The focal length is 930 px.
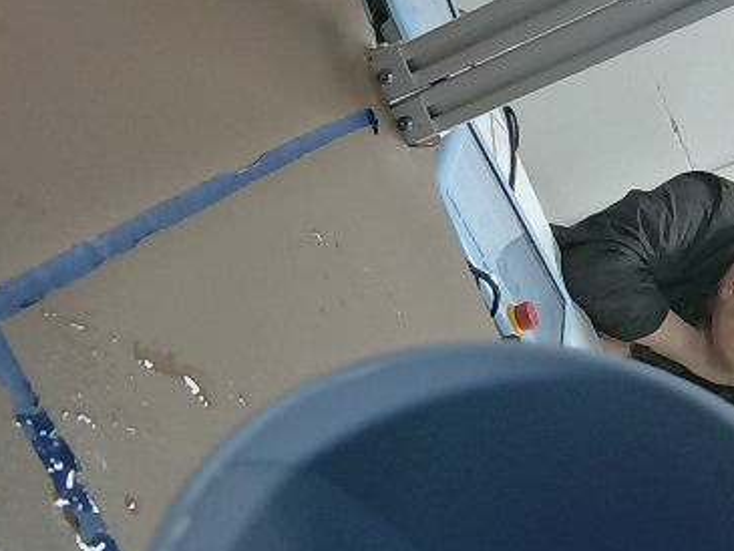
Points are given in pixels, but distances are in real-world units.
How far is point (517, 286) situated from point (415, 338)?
466 millimetres

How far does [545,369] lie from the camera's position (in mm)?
183

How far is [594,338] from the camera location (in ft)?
4.319

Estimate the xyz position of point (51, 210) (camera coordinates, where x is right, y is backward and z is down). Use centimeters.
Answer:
(-10.2, -30.4, -2.1)

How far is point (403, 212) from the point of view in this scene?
22.42 inches

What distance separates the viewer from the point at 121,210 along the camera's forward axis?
336mm

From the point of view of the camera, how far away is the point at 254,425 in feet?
0.625

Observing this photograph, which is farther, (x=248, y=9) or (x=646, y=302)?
(x=646, y=302)

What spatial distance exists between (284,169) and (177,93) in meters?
0.077

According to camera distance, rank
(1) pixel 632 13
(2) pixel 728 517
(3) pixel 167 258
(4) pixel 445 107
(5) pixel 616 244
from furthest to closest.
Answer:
(5) pixel 616 244 → (4) pixel 445 107 → (1) pixel 632 13 → (3) pixel 167 258 → (2) pixel 728 517

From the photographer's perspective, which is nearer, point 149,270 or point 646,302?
point 149,270

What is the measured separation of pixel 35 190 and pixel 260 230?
13.1 cm

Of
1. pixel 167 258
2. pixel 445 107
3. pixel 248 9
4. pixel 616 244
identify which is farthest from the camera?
pixel 616 244

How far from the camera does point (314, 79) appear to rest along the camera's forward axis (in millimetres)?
521

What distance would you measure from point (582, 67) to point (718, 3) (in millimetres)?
83

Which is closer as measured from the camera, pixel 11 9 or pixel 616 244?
pixel 11 9

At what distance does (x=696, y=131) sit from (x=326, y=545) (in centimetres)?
238.0

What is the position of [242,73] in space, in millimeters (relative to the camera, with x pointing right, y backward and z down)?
(-60, -450, -98)

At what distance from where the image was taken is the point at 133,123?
0.360 m

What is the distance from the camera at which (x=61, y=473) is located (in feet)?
0.896

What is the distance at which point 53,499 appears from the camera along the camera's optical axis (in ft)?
0.877

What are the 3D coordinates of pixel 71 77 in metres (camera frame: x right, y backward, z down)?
(-0.106, -0.336, -0.071)
